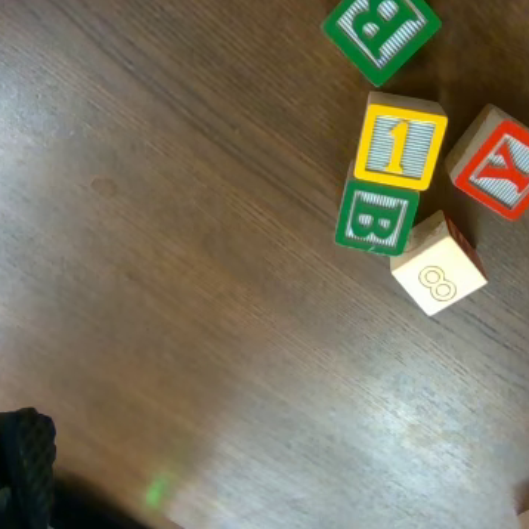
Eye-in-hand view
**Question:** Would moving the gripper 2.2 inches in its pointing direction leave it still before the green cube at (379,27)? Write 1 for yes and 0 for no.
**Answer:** 1

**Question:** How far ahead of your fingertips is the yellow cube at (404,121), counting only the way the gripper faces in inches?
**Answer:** 4.5 inches

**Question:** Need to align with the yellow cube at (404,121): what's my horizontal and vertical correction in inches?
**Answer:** right by 1.7 inches, up by 1.6 inches

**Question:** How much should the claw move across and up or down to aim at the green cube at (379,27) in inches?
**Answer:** right by 1.3 inches, up by 2.9 inches

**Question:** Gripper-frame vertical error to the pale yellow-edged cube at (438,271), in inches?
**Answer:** down by 0.9 inches

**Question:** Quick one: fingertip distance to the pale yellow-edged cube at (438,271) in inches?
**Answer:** 5.2 inches

